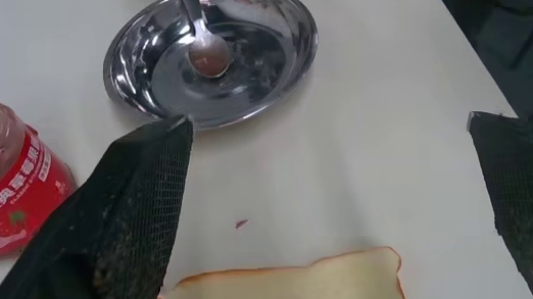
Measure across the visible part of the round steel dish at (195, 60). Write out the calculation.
Real size ~ 13.7 cm
Edges: (107, 90), (314, 22)
Size in the image = sqrt((314 - 107)**2 + (90 - 22)**2) = 218 px
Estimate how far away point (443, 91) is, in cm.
25.1
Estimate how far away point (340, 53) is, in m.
0.280
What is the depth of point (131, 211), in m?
0.065
